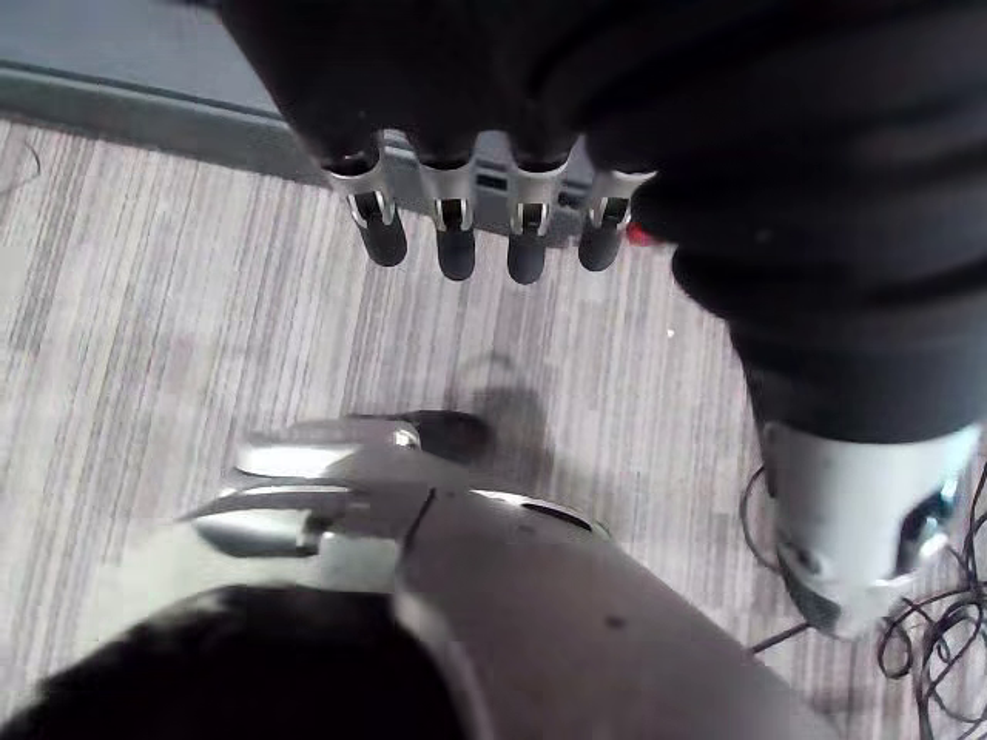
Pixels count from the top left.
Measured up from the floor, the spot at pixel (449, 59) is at 54.7 cm.
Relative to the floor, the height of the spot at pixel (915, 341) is 55.7 cm.
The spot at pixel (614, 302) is 0.0 cm above the floor.
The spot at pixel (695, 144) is 55.9 cm above the floor.
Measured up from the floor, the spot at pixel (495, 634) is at 47.7 cm.
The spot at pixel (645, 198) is 54.5 cm above the floor.
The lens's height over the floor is 61.2 cm.
